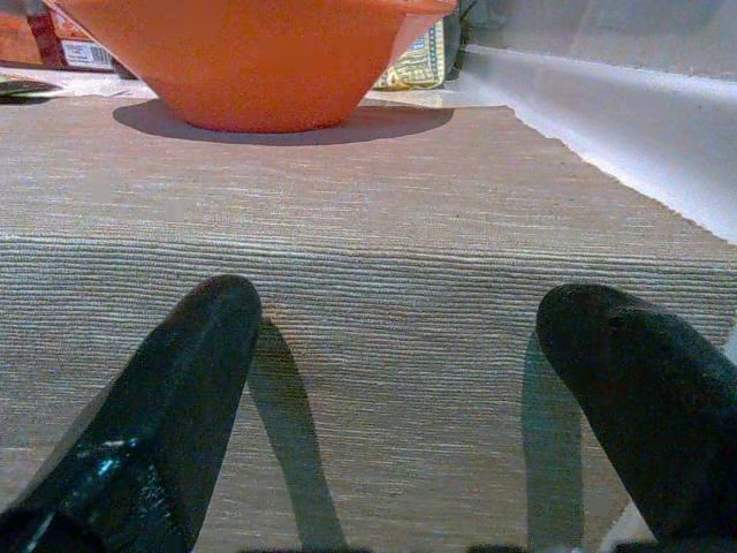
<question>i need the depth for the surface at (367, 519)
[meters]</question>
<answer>0.160 metres</answer>
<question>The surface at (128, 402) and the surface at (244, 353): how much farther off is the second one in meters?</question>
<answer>0.032 metres</answer>
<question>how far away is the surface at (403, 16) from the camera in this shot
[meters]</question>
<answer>0.188 metres</answer>
